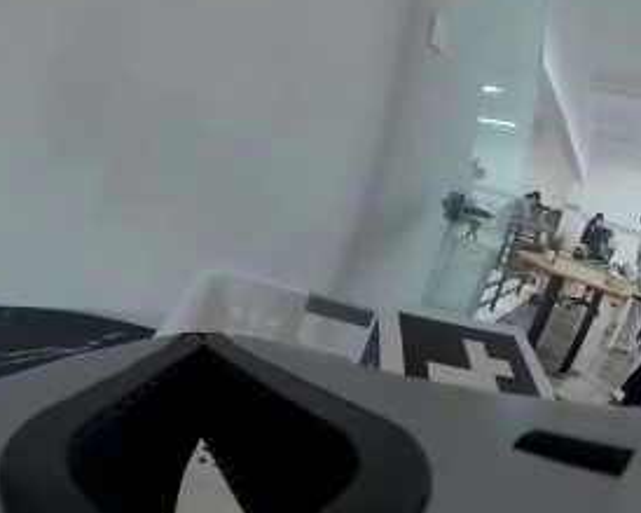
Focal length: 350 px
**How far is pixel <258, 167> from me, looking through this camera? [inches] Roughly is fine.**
I'd say 24 inches.

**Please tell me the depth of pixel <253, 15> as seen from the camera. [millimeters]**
It's 477 millimeters away.

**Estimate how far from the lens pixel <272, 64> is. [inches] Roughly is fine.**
It's about 21 inches away.

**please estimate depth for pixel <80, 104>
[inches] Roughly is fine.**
Depth: 14 inches.

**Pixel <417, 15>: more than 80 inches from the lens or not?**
No.

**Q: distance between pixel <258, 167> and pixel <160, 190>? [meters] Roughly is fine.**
About 0.19 meters.

